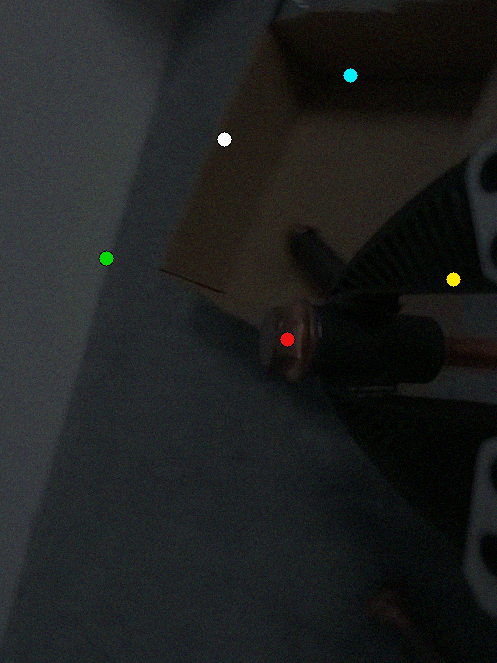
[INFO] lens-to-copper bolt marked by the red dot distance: 11.7cm
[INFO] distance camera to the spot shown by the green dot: 42.7cm
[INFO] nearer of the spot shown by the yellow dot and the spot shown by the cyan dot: the spot shown by the yellow dot
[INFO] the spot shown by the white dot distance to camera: 27.0cm
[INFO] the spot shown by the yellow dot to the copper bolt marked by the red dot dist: 4.4cm
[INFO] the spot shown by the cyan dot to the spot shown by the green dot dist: 25.8cm
